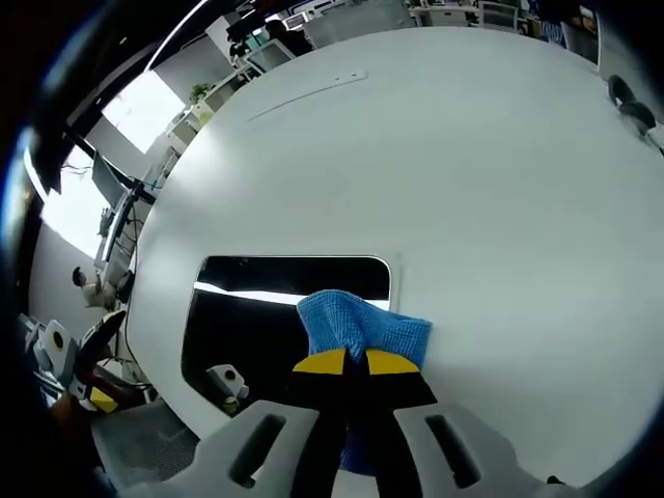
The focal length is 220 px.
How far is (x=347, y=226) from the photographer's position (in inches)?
6.95

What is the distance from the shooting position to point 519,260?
0.115 meters

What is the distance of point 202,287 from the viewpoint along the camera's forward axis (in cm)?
21.3

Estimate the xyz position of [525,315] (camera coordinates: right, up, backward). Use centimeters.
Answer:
(11.8, -4.1, -10.0)

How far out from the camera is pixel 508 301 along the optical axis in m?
0.109

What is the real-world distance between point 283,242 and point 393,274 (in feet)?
0.342

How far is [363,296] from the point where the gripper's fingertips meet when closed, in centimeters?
3.0

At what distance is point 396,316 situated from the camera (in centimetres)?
11.5

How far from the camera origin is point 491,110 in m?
0.177

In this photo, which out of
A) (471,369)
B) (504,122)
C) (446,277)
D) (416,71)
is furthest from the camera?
(416,71)

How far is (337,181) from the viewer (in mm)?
204

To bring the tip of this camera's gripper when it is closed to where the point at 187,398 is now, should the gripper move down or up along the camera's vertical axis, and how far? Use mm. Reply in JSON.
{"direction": "down", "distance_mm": 120}

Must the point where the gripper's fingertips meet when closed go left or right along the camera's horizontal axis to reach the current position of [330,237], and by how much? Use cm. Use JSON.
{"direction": "left", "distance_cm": 2.2}

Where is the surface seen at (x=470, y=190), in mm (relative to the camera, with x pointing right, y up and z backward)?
(102, 50, -150)

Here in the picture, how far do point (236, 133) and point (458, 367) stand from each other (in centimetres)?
54.8

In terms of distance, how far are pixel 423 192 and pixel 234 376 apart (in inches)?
8.85

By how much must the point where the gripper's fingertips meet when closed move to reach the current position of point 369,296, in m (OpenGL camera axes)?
(0.006, 0.027, -0.013)

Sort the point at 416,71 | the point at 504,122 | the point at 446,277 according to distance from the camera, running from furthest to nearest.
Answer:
1. the point at 416,71
2. the point at 504,122
3. the point at 446,277

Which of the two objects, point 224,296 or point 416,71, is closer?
point 224,296

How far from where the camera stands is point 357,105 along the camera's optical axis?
0.261 meters

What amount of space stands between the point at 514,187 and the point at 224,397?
315mm

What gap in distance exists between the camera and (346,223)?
179 millimetres

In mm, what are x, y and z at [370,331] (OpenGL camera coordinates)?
(15, -42, -110)

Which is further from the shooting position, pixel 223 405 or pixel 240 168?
pixel 240 168

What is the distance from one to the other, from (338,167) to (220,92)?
412.9 centimetres

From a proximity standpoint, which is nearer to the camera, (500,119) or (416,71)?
(500,119)

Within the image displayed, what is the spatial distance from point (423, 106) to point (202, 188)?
0.390m
